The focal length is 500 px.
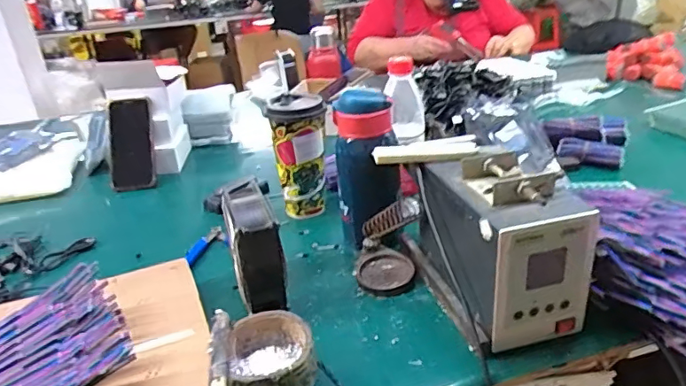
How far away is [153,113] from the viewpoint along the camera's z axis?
872 millimetres

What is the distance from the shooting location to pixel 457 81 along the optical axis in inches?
30.18

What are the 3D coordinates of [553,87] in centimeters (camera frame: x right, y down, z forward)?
(50.1, -25.2, 119.8)

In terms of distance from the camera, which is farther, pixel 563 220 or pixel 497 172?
pixel 497 172

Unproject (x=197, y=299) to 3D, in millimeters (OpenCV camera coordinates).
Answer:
(-155, 113, 534)

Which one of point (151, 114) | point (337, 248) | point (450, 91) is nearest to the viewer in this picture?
point (337, 248)

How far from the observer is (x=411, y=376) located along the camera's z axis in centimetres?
46.3

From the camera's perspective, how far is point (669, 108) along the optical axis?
99.9cm

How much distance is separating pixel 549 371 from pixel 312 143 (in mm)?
395

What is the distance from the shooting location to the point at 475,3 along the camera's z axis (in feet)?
5.252

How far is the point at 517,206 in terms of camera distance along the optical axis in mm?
450

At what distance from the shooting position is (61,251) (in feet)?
2.165

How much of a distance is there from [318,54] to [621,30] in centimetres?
94.2

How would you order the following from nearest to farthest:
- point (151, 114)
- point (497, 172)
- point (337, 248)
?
point (497, 172) < point (337, 248) < point (151, 114)

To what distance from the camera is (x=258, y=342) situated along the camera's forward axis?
0.489m

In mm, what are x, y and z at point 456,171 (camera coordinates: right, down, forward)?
(122, -23, 543)

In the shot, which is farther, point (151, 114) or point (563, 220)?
point (151, 114)

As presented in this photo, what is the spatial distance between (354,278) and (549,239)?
0.240 meters

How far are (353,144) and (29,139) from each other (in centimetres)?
63.8

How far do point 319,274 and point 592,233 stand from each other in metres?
0.309

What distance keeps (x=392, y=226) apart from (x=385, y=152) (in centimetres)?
9.6

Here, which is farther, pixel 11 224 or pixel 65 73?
pixel 65 73

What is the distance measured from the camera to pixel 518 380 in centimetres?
46.1
